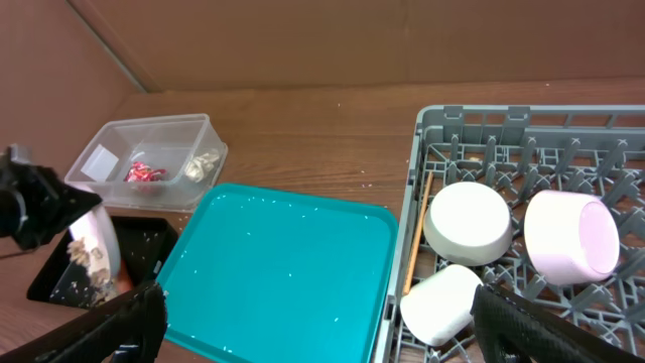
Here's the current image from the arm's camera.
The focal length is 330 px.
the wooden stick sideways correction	0.120 m right
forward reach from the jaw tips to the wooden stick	0.277 m
